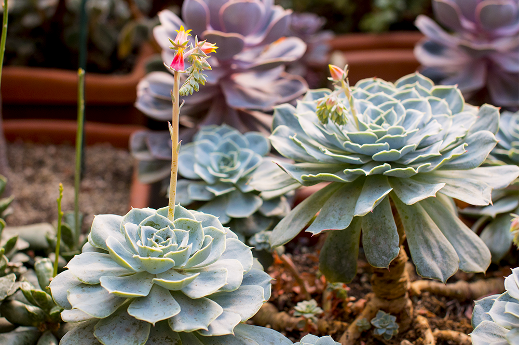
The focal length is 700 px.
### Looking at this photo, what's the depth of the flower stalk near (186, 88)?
I'd estimate 44.9 centimetres.

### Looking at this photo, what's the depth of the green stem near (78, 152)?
I'd estimate 59.4 centimetres.

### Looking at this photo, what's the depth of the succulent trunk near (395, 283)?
I'd estimate 57.5 centimetres.

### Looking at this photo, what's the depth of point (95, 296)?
I'd estimate 46.3 centimetres.

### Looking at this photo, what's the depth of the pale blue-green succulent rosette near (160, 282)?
I'd estimate 45.5 centimetres.

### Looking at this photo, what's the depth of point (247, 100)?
I'd estimate 71.0 centimetres.

